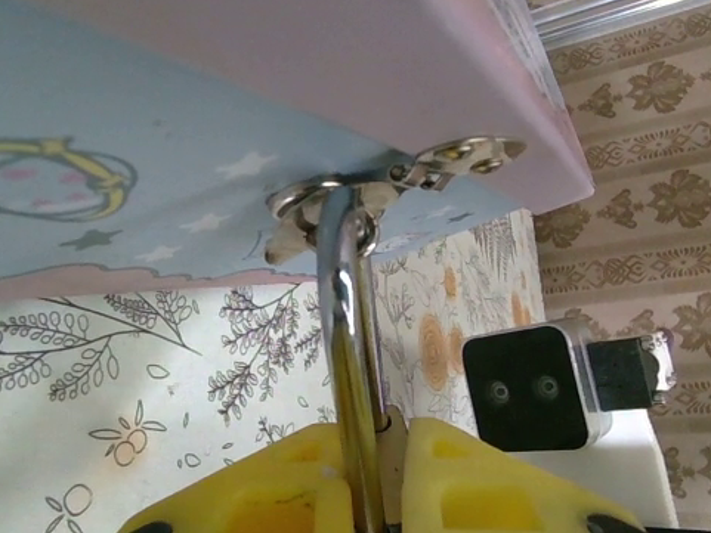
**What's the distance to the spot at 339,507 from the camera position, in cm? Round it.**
7 cm

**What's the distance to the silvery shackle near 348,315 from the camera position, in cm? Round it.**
7 cm

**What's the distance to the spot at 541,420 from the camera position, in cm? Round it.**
19 cm

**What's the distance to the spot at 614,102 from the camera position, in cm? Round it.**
68 cm

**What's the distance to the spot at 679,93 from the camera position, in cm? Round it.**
65 cm

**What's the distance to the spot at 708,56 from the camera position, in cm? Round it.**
64 cm

